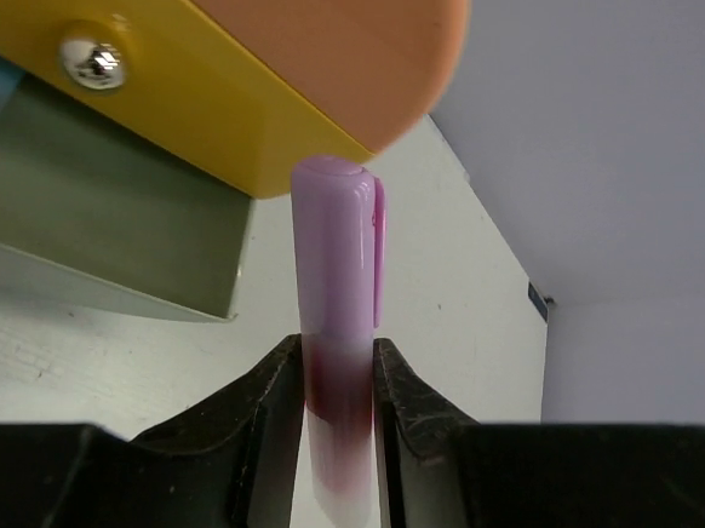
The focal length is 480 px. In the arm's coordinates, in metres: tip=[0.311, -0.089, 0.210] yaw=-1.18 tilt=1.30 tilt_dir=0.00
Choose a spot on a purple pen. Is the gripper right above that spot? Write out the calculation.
Purple pen: pixel (338, 202)
Where the gripper would land: (63, 365)
Gap right in the image ≈ -0.044 m (measured parallel to the ground, though from here the point appears right of the landing spot)
Gap up in the image ≈ 0.025 m
Image right, in the arm's axes = (cos(yaw), sin(yaw)) = (cos(-1.18), sin(-1.18)) = (0.381, -0.925)
Image up, in the arm's axes = (-sin(yaw), cos(yaw)) = (0.925, 0.381)
Move = gap right * image right + gap up * image up = -0.044 * (0.381, -0.925) + 0.025 * (0.925, 0.381) = (0.006, 0.050) m
Goal = tip + move = (0.311, -0.089) + (0.006, 0.050) = (0.317, -0.039) m
Distance to move = sqrt(0.006^2 + 0.050^2) = 0.050 m
Lined up (within 0.02 m)? 0.050 >= 0.02, so no
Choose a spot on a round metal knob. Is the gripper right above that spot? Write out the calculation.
Round metal knob: pixel (93, 63)
Where the gripper would land: (63, 365)
Gap right in the image ≈ -0.060 m (measured parallel to the ground, though from here the point appears right of the landing spot)
Gap up in the image ≈ 0.091 m
Image right, in the arm's axes = (cos(yaw), sin(yaw)) = (cos(-1.18), sin(-1.18)) = (0.381, -0.925)
Image up, in the arm's axes = (-sin(yaw), cos(yaw)) = (0.925, 0.381)
Move = gap right * image right + gap up * image up = -0.060 * (0.381, -0.925) + 0.091 * (0.925, 0.381) = (0.061, 0.090) m
Goal = tip + move = (0.311, -0.089) + (0.061, 0.090) = (0.372, 0.001) m
Distance to move = sqrt(0.061^2 + 0.090^2) = 0.109 m
Lined up (within 0.02 m)? 0.109 >= 0.02, so no
